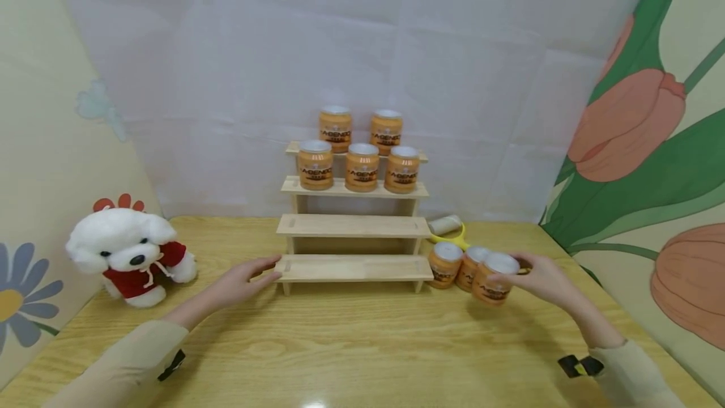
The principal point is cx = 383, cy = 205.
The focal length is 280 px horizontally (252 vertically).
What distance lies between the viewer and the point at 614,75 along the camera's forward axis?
2.000 ft

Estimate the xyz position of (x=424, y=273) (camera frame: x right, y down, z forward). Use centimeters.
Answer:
(8.2, 15.0, 54.7)

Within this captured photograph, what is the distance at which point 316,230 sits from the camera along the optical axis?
0.528 metres

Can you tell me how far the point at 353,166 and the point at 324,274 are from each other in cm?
22.8

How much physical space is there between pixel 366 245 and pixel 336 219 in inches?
5.60

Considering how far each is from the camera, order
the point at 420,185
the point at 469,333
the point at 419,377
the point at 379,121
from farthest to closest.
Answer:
the point at 420,185 → the point at 379,121 → the point at 469,333 → the point at 419,377

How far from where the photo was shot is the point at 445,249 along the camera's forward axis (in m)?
0.560

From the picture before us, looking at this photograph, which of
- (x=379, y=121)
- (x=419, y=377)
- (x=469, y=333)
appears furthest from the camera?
(x=379, y=121)

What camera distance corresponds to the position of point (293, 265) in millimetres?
514

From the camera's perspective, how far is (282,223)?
52.9 cm

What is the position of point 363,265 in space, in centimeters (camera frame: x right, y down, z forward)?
(-3.9, 13.0, 54.0)

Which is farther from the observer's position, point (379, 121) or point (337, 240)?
point (337, 240)

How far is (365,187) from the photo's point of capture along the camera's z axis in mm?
549

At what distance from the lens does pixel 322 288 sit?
53.0 cm

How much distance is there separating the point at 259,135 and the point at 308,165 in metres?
0.192

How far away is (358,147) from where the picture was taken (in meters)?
0.518

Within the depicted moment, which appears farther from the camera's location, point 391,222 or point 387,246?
point 387,246

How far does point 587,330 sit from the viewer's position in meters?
0.370

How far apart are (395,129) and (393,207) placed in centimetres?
25.1

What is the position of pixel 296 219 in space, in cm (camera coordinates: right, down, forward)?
(-17.2, 3.3, 54.4)

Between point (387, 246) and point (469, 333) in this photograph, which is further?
point (387, 246)

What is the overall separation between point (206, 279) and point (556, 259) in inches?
31.30

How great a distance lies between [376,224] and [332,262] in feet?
0.391
